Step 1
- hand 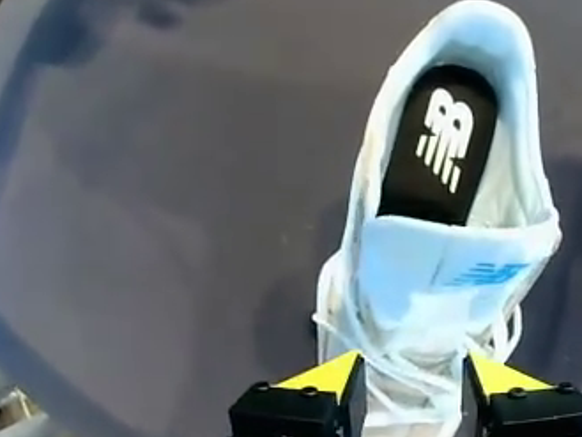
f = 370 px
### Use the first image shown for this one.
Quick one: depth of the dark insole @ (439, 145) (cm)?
20.4 cm.

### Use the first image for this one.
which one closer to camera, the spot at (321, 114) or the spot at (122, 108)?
It's the spot at (321, 114).

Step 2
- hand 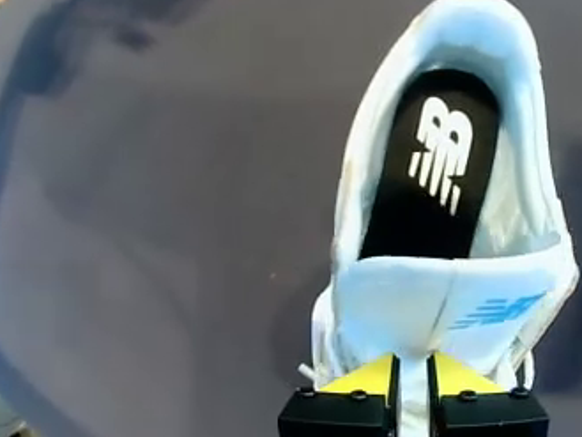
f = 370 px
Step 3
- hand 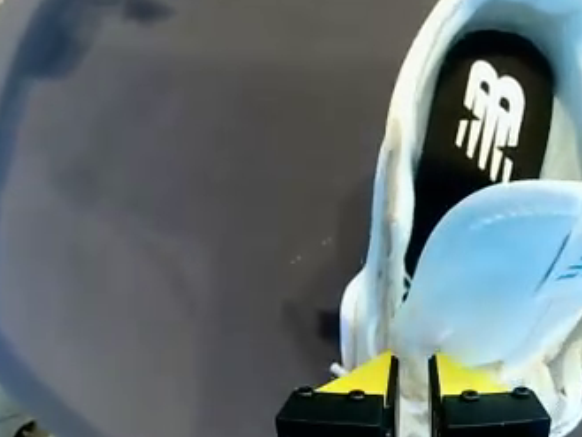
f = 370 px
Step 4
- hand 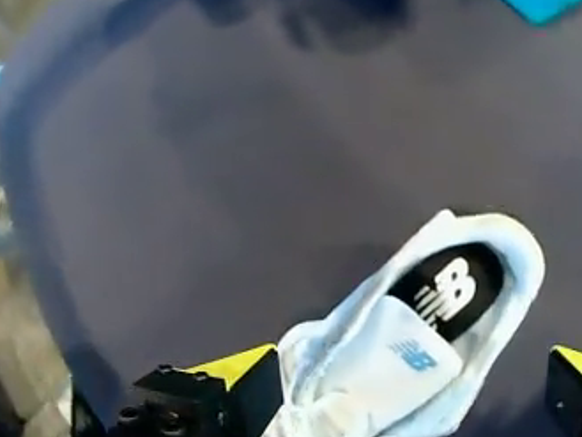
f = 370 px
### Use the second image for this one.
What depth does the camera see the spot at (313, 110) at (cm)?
24.5 cm.

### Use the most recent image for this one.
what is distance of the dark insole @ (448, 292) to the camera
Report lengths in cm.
Somewhere near 23.6 cm.

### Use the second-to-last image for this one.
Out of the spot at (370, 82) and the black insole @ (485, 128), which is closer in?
Going with the black insole @ (485, 128).

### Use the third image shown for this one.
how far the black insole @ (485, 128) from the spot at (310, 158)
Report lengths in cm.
Approximately 10.3 cm.

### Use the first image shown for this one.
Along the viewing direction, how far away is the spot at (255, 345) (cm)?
Maybe 27.1 cm.

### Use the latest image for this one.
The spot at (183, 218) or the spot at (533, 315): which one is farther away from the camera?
The farther one is the spot at (183, 218).

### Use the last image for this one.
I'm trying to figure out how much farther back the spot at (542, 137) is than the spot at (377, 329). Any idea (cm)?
Roughly 8.1 cm farther from the camera.

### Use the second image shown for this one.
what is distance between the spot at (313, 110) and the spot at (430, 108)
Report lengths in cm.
~8.8 cm

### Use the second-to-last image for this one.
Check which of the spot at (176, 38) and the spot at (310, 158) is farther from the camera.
The spot at (176, 38) is more distant.

